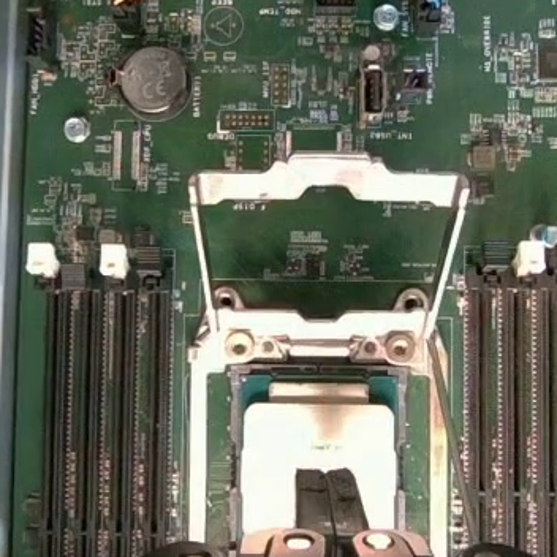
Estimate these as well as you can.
<question>What's the grasp width for the round coin battery at [159, 84]?
1. 2.2 centimeters
2. 4.8 centimeters
3. 3.2 centimeters</question>
<answer>1</answer>
<question>At what distance from the camera does the round coin battery at [159, 84] appear?
1. 71.1 centimeters
2. 18.6 centimeters
3. 36.4 centimeters</question>
<answer>2</answer>
